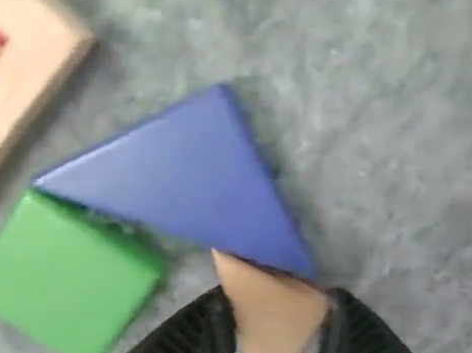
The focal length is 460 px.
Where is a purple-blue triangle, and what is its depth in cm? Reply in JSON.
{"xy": [185, 180], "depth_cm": 10.1}
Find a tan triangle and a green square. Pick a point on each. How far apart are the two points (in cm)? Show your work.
Tan triangle: at (271, 331), depth: about 11.6 cm
Green square: at (66, 274), depth: about 11.1 cm
Offset across the image: about 5.1 cm
Depth offset = 11.6 - 11.1 = 0.5 cm
Distance = sqrt(offset across the image^2 + depth offset^2) = sqrt(5.1^2 + 0.5^2) = 5.1 cm
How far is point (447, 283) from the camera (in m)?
0.123
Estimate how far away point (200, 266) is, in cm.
11.9
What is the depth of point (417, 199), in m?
0.113
